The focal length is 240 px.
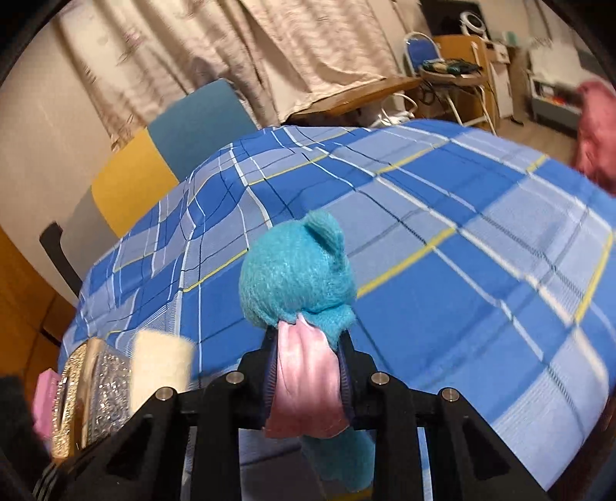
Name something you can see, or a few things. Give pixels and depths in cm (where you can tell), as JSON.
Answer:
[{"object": "blue chair", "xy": [419, 51]}, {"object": "beige roll", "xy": [161, 362], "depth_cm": 12.8}, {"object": "teal plush bear", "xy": [296, 270], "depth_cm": 10.2}]

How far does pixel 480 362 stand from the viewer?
4.71 inches

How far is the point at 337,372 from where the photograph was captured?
90mm

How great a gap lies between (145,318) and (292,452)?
34.6cm

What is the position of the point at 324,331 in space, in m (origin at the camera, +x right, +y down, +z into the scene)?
(0.008, 0.028, 0.104)

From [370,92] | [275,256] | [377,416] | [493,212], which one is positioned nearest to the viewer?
[377,416]

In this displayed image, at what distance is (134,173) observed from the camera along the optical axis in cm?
71.5

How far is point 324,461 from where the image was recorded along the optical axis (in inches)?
3.35

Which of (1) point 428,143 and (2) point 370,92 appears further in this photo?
(2) point 370,92

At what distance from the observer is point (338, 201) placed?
0.310m

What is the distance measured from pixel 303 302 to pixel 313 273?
14 mm

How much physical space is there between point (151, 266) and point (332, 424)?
2.056 ft

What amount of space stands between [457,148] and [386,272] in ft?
0.890

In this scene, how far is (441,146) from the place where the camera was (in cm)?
30.8

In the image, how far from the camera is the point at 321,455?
0.087 metres

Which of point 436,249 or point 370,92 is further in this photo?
point 370,92

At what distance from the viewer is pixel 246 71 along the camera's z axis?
71.0 centimetres

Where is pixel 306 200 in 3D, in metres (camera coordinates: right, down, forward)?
(0.001, -0.102, 0.339)
